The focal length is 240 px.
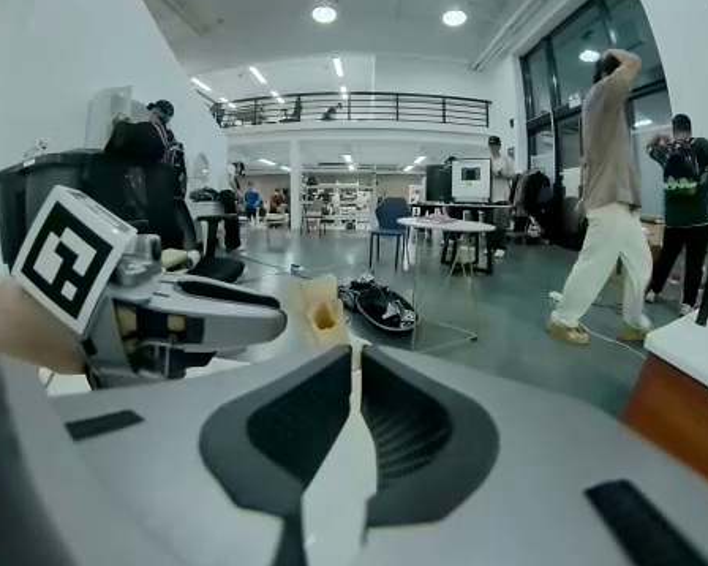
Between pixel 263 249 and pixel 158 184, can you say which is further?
pixel 263 249

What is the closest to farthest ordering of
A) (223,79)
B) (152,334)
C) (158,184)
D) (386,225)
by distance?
(152,334) < (158,184) < (386,225) < (223,79)

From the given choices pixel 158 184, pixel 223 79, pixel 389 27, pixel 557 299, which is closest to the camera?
pixel 158 184

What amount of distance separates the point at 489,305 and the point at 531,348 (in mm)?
567

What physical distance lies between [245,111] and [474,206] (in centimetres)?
621.1

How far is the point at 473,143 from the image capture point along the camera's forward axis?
4.663 meters

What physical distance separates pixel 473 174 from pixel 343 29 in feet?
17.210

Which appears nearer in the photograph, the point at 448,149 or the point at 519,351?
the point at 519,351

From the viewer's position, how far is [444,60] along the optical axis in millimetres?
4158

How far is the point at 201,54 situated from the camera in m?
3.854

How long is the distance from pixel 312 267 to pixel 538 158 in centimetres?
488.4

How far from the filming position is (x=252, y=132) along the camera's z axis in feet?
15.362

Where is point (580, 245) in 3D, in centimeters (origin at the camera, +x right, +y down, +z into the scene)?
(375.7, -42.6, 298.9)

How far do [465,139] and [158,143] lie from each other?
19.386ft

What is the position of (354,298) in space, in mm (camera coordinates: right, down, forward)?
(5, 100, 1576)

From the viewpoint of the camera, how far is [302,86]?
536.2cm

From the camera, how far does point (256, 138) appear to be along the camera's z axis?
4.763 m

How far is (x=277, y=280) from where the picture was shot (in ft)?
7.536

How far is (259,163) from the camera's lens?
5.164 metres

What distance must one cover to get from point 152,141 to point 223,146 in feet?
11.830

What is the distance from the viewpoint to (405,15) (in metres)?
3.114

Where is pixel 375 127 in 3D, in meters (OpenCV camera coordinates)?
(0.479, -3.533, 4.650)
